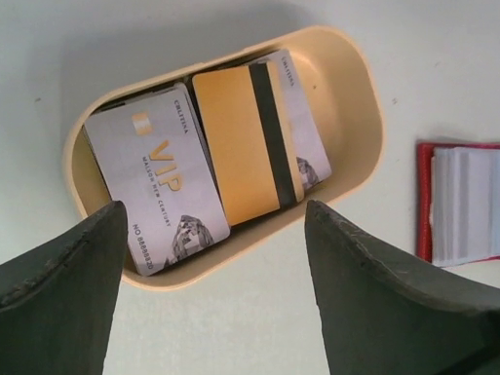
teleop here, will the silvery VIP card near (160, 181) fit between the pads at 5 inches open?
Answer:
yes
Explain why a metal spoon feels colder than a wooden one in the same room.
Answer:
Metal conducts heat away from your hand faster than wood does.
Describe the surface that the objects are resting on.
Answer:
A plain, pale grey surface
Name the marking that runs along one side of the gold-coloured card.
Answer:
Stripe
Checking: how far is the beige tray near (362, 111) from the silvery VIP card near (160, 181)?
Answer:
The vector from the beige tray near (362, 111) to the silvery VIP card near (160, 181) has a length of 5.6 inches.
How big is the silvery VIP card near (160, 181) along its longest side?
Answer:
The true length of the silvery VIP card near (160, 181), not its pixel size, is 3.4 inches.
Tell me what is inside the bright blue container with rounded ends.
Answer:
The container with rounded ends is beige, not blue, and it holds several cards.
